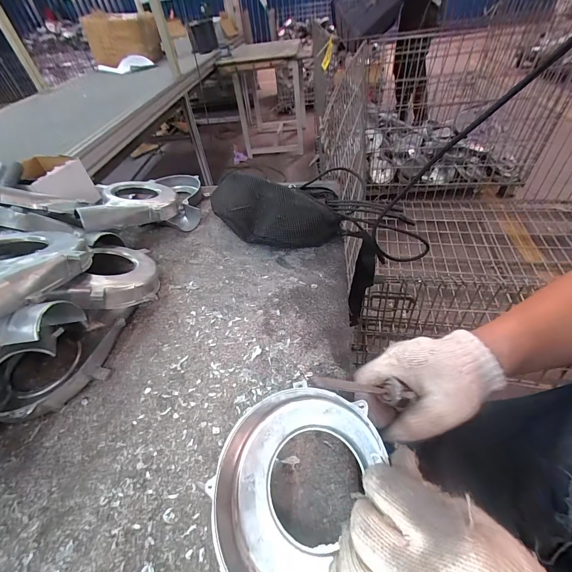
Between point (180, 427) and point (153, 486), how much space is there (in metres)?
0.056

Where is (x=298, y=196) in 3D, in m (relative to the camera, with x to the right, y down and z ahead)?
(0.022, -0.157, 0.529)

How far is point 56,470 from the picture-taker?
31.0cm

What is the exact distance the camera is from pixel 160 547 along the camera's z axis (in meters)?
0.259

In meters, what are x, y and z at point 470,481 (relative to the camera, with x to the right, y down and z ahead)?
(0.192, 0.203, 0.313)

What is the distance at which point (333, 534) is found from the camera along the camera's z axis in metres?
0.254

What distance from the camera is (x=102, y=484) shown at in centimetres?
29.7

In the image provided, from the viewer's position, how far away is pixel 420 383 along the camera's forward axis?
0.912ft

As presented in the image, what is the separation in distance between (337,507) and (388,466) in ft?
0.306

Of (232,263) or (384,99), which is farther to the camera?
(384,99)

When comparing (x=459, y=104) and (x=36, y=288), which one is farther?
(x=459, y=104)

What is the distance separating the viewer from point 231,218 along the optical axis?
548 millimetres

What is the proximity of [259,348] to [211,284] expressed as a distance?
154mm

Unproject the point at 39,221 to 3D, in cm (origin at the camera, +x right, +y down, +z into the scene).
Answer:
(-37.3, -9.7, 45.6)

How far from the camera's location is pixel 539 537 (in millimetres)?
250

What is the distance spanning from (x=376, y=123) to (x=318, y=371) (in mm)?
1604

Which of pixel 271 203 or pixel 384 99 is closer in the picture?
pixel 271 203

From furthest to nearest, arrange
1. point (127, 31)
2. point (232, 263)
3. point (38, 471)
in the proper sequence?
1. point (127, 31)
2. point (232, 263)
3. point (38, 471)

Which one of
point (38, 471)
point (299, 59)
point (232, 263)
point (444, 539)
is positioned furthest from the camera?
point (299, 59)

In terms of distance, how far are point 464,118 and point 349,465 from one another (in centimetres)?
187.6

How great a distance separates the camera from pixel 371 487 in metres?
0.194

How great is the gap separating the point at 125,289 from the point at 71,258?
7.5 centimetres

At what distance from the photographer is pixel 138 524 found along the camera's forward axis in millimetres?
272
